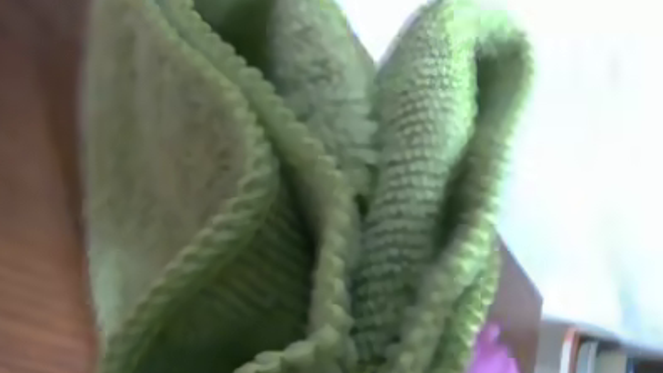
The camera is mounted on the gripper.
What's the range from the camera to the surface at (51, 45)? 208 mm
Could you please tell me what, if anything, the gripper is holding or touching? The gripper itself can't be made out, but a bunched green cloth right in front of the camera appears to be held up by it.
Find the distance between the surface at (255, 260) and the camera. 80 mm
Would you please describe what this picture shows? A bunched green textured cloth with stitched edges fills much of the view, with a brown wood-like surface on the left, a bright white area on the right, and a blurry purple-pink object near the bottom.
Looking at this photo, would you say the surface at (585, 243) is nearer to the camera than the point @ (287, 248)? no
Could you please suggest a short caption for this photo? Folded green cloth up close
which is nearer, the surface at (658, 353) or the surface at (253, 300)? the surface at (253, 300)
